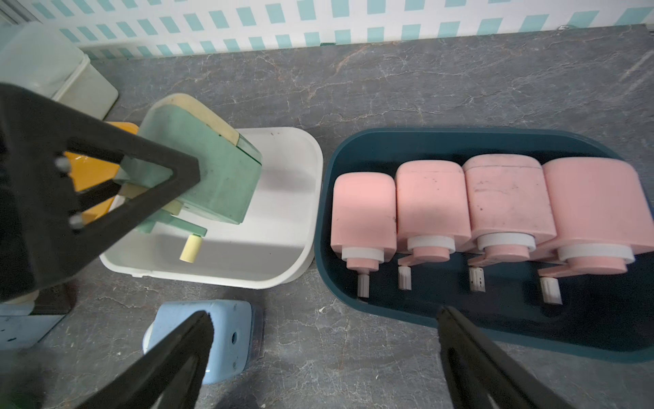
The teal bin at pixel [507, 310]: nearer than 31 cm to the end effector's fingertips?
yep
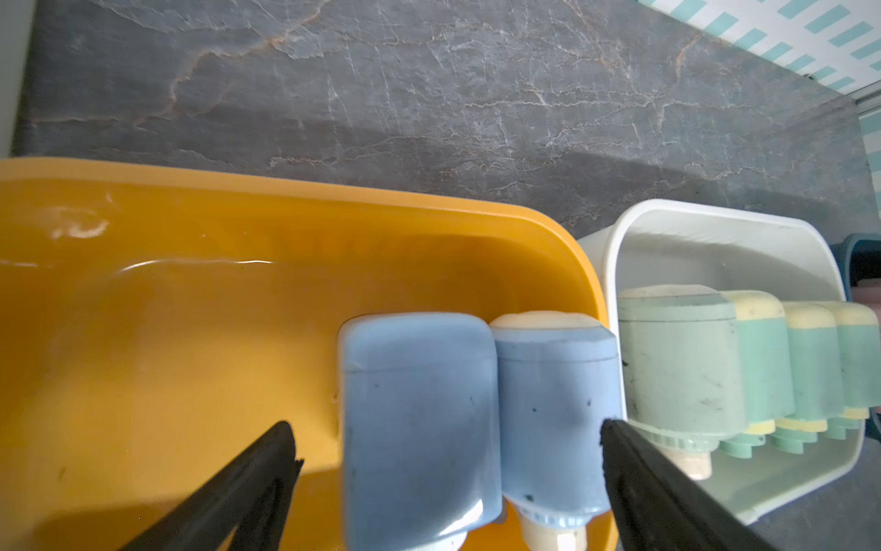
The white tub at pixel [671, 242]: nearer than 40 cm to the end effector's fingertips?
yep
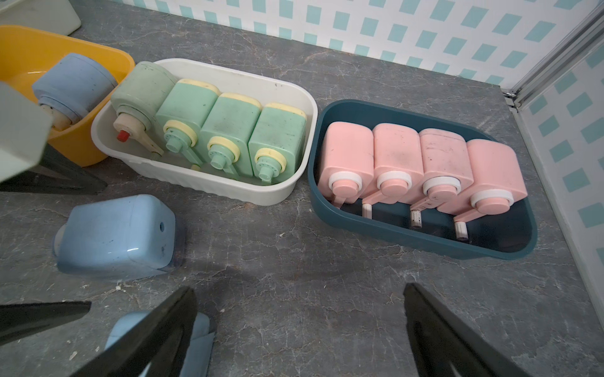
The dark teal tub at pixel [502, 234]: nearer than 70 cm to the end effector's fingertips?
yep
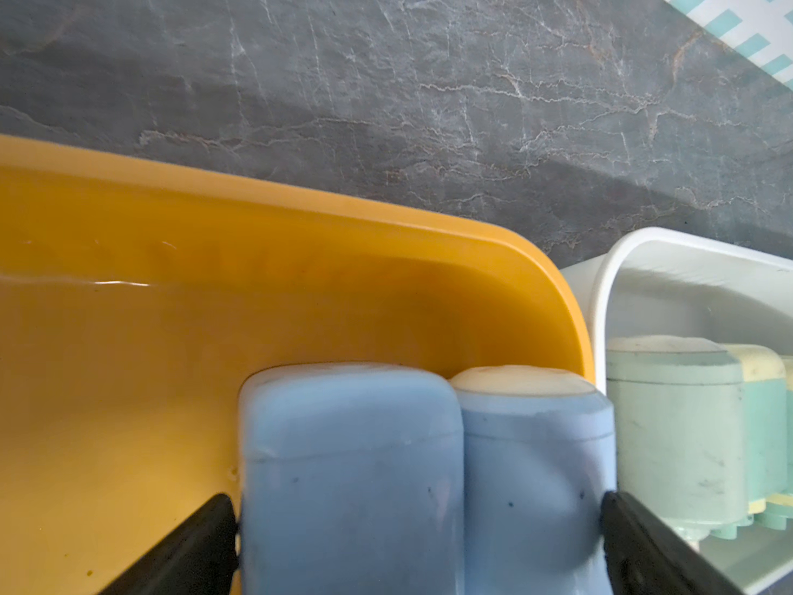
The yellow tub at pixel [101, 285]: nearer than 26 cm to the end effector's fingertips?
yep
